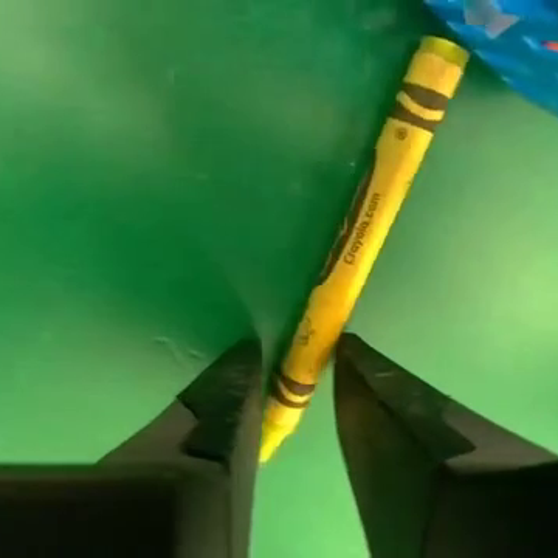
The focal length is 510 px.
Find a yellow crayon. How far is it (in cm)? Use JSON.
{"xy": [436, 68], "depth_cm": 8.6}
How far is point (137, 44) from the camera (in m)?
0.084
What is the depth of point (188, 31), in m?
0.084
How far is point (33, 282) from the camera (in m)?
0.097
